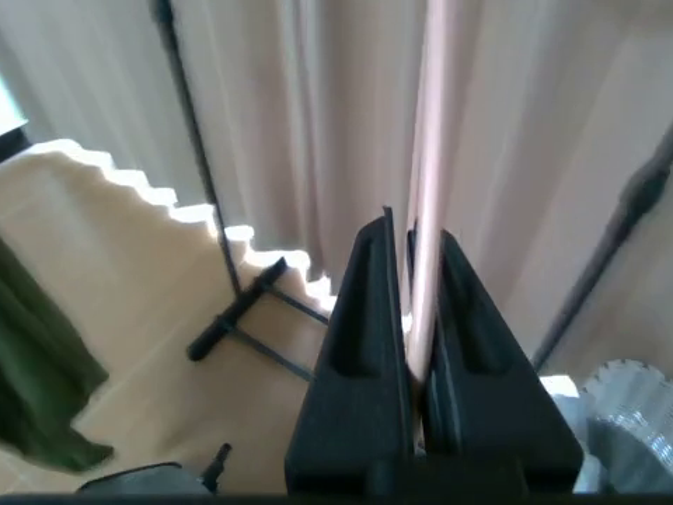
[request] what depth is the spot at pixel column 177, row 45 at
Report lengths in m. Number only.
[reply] 0.943
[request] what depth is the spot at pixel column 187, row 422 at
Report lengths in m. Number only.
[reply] 1.096
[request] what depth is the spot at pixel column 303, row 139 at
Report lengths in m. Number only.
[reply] 0.968
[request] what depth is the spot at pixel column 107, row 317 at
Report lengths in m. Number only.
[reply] 1.294
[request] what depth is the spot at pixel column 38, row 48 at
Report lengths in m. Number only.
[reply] 1.208
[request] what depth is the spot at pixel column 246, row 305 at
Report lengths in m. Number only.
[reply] 1.269
